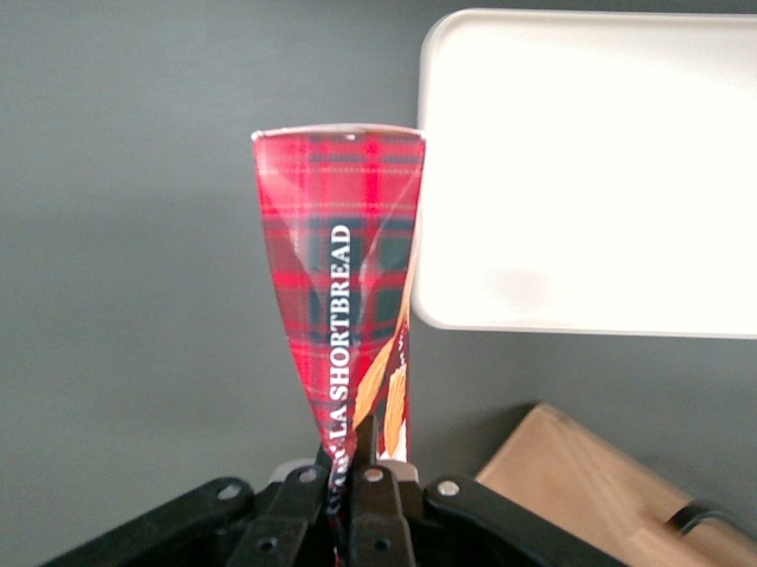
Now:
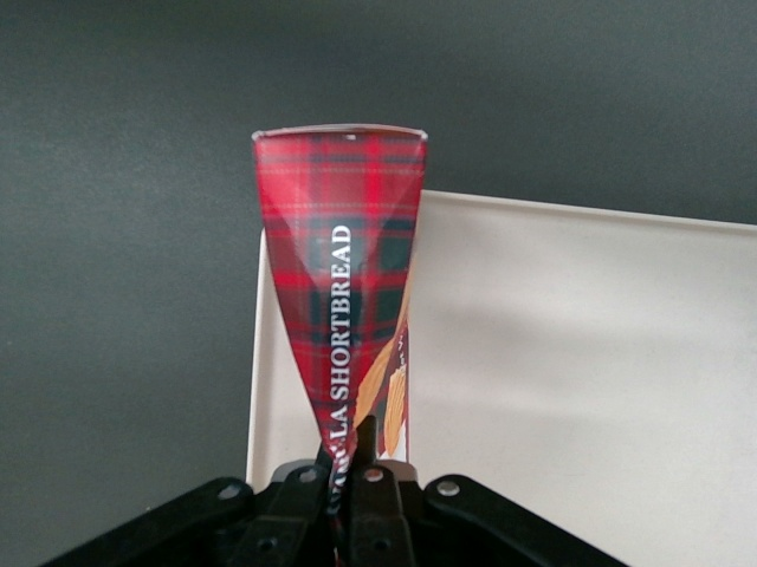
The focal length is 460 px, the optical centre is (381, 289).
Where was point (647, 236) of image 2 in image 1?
[696, 36]
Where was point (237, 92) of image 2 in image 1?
out of view
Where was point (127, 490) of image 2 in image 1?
hidden
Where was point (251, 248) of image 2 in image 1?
[414, 66]
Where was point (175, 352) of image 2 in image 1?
hidden
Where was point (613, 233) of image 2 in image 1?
[669, 35]
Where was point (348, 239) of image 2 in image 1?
moved
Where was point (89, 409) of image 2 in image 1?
hidden
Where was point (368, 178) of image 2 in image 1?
moved
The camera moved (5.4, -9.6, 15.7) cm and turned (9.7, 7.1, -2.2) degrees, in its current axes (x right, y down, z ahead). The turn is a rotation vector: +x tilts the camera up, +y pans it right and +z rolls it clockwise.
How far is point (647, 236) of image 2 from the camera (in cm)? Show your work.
In image 1: (696, 36)
Lens distortion: small
Corrected for the turn = (696, 36) rotated by (-9.7, -7.1, 2.2) degrees = (607, 152)
Disparity in y = 152 - 236 = -84 px
Pixels from centre = 152 - 289 = -137 px
Depth = (focal length * move down - pixels from centre * move ahead) / disparity = (460 * (-9.6) - (-137) * 15.7) / (-84) = (-4416 - (-2150.9)) / (-84) = -2265.1 / (-84) = 27.0 cm
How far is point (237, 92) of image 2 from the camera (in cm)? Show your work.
In image 1: out of view, so can't triangulate
Depth by eye ≈ 23.9 cm
